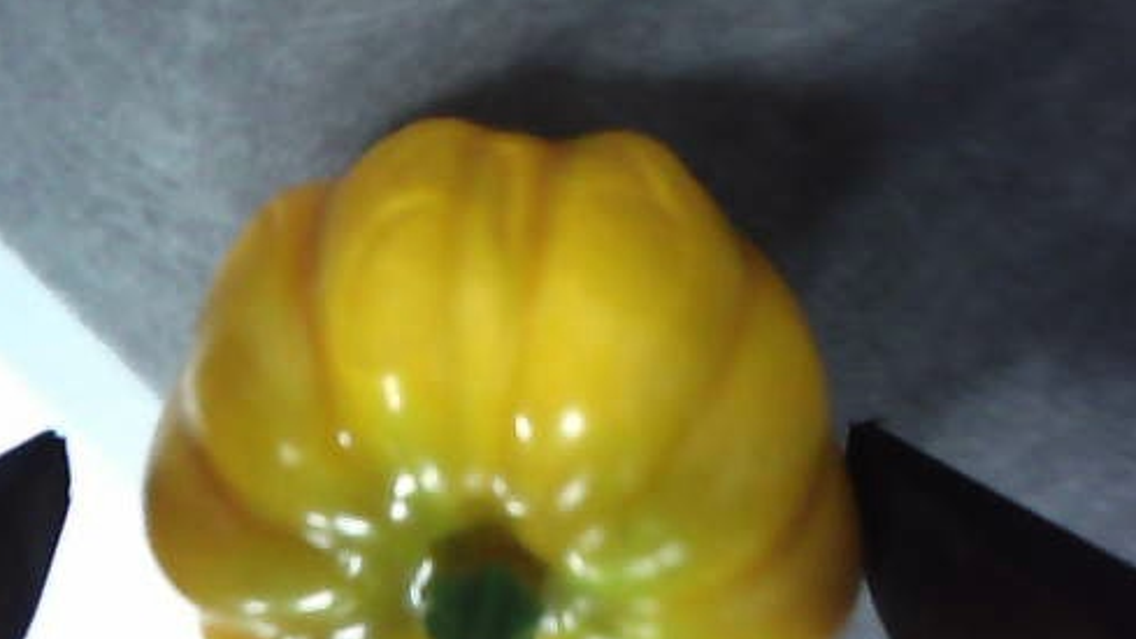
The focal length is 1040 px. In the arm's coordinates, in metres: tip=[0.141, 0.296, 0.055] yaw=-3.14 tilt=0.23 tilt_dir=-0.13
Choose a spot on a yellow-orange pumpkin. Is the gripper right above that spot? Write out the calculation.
Yellow-orange pumpkin: at (507, 421)
Going straight down, the gripper lands at: (464, 462)
Error right in the picture ≈ 0.008 m
Error up in the picture ≈ 0.018 m
Picture right, in the arm's axes = (cos(yaw), sin(yaw)) = (cos(-3.14), sin(-3.14)) = (-1.000, -0.002)
Picture up, in the arm's axes = (-sin(yaw), cos(yaw)) = (0.002, -1.000)
Move = error right × picture right + error up × picture up = 0.008 × (-1.000, -0.002) + 0.018 × (0.002, -1.000) = (-0.008, -0.018) m
New position = tip + move = (0.141, 0.296) + (-0.008, -0.018) = (0.133, 0.278) m
Distance to move = √((-0.008)² + (-0.018)²) = 0.01970 m
Lined up (within 0.02 m)? 0.01970 < 0.02, so yes
